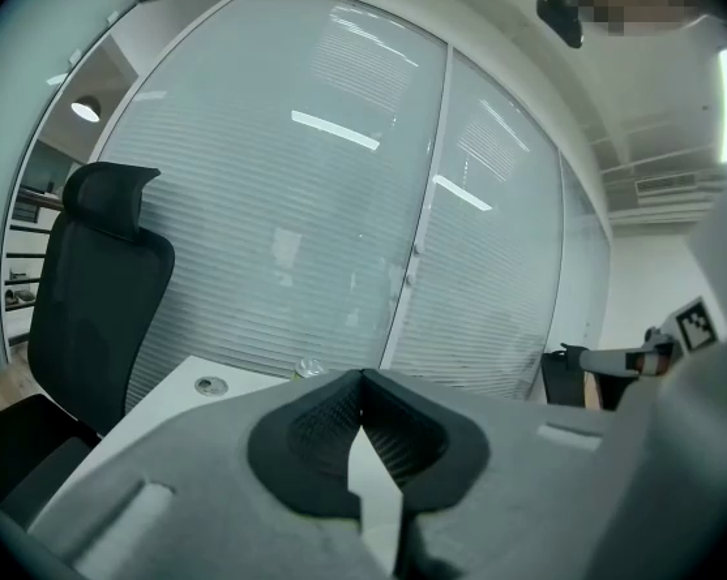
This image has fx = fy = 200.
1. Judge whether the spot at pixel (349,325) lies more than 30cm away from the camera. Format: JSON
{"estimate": true}
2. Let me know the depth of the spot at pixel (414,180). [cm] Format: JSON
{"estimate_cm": 55.2}
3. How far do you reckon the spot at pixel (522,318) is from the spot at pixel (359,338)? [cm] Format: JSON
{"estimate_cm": 82.5}
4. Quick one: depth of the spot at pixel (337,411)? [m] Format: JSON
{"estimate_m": 0.083}
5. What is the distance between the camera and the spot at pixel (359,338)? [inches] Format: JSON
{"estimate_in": 21.9}
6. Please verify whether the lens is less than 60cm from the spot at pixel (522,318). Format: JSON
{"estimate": false}
